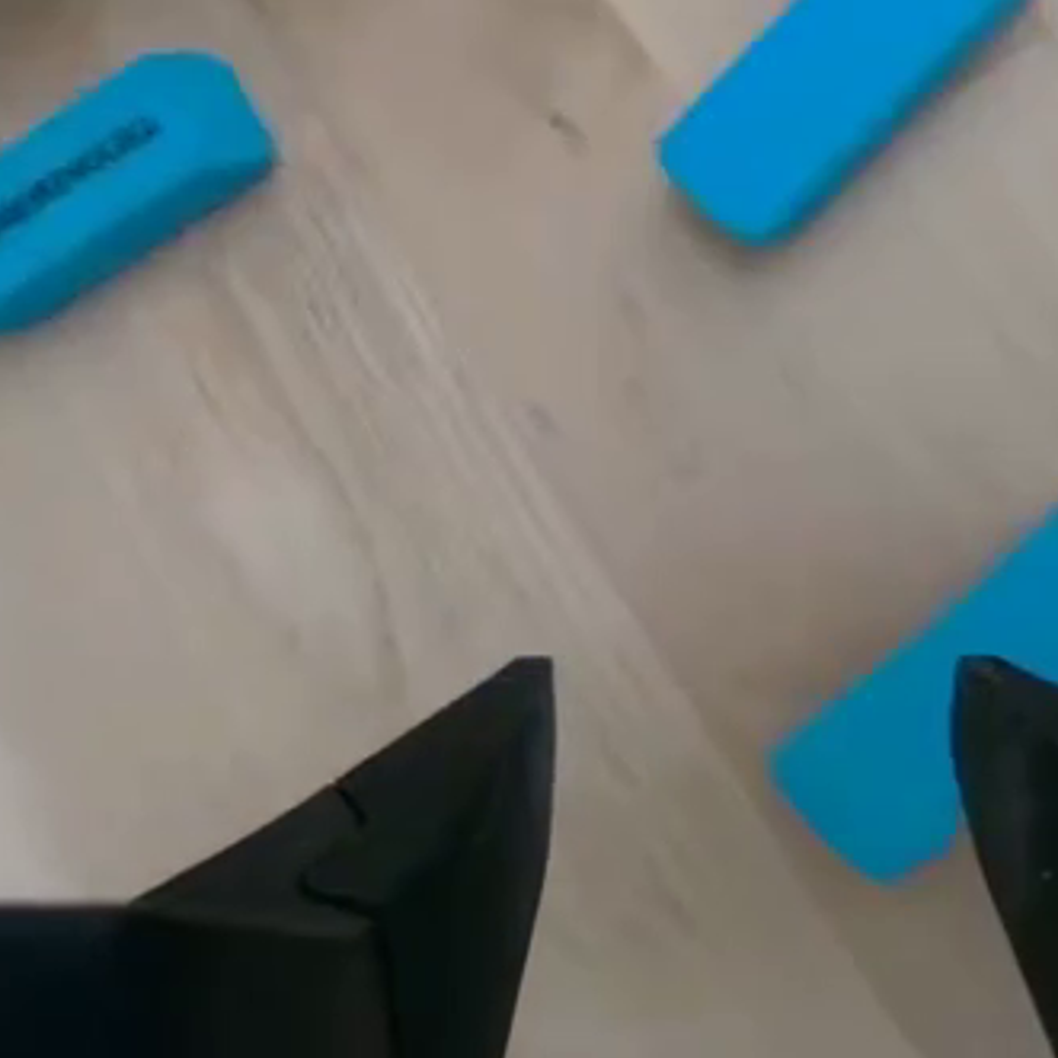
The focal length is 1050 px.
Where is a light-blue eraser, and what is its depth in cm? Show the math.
Location: (909, 1)
Edge pixels: (788, 13), (899, 124)
Span in pixels = √((899 - 788)² + (124 - 13)²) = 157 px
Real span ≈ 2.2 cm
Distance from the camera = focal length · real span / span in pixels = 1050 · 2.2 / 157 = 14.7 cm
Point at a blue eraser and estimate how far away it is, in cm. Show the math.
Location: (148, 151)
Edge pixels: (33, 129), (121, 266)
Span in pixels = √((121 - 33)² + (266 - 129)²) = 163 px
Real span ≈ 2.4 cm
Distance from the camera = focal length · real span / span in pixels = 1050 · 2.4 / 163 = 15.5 cm
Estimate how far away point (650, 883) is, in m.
0.146
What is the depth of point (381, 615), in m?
0.155
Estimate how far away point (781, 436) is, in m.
0.150
